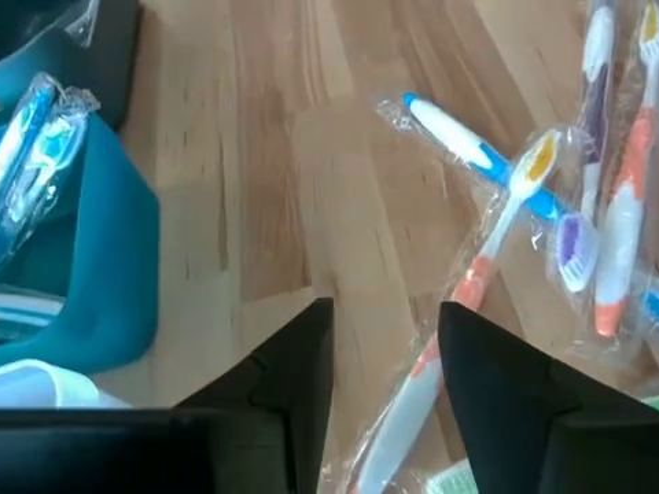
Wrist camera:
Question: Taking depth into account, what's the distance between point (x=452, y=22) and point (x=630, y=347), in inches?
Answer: 8.5 in

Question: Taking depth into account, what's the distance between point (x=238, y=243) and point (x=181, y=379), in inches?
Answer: 3.0 in

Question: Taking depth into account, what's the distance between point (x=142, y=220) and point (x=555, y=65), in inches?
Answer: 9.6 in

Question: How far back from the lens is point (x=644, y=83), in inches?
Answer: 8.5 in

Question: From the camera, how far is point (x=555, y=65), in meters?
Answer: 0.243 m

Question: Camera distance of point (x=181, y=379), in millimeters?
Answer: 221 mm

